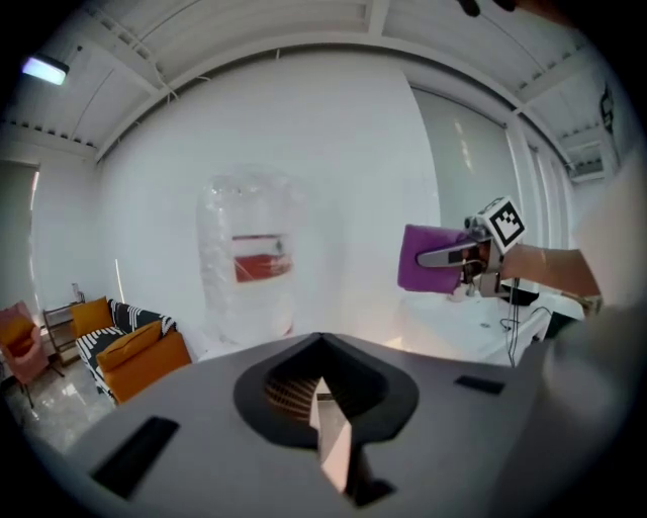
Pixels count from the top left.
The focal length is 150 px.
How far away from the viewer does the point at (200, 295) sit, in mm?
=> Approximately 858 millimeters.
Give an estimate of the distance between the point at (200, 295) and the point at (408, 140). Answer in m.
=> Around 1.697 meters, point to point.
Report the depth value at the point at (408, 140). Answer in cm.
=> The depth is 73.6 centimeters.
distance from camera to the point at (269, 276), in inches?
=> 13.7 inches or so.
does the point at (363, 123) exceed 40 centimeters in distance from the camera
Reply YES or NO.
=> YES
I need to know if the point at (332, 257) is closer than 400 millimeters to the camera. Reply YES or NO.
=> NO
